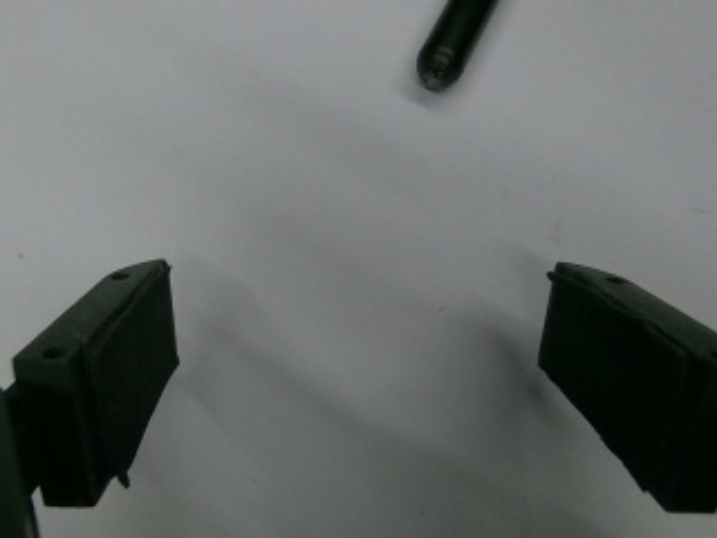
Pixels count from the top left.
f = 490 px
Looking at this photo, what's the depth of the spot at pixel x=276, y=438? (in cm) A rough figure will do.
Approximately 10 cm.
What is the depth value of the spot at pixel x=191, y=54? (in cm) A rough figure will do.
It's roughly 12 cm from the lens.
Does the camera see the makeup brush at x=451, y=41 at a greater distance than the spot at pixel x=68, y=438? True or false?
True.
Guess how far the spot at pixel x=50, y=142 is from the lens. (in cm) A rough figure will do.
It's 12 cm away.
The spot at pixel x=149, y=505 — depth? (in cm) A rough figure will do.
Somewhere near 10 cm.
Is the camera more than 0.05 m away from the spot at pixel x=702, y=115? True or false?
True.
